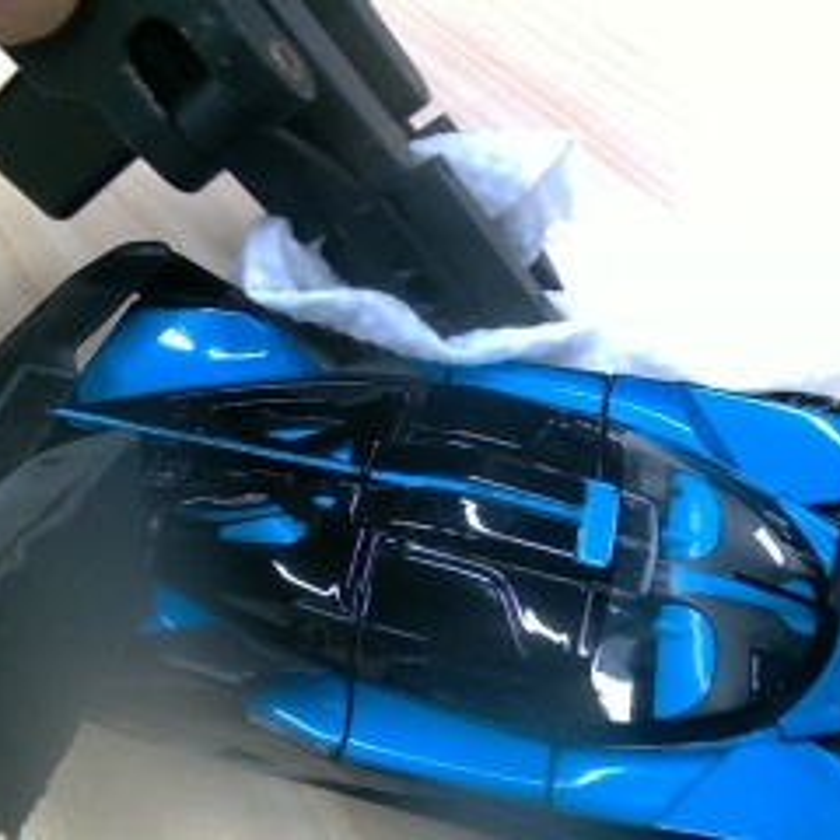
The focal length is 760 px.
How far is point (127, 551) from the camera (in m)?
0.075
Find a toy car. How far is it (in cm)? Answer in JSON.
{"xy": [491, 558], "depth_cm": 8.8}
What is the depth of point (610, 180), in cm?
17.9
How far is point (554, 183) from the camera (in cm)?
11.9
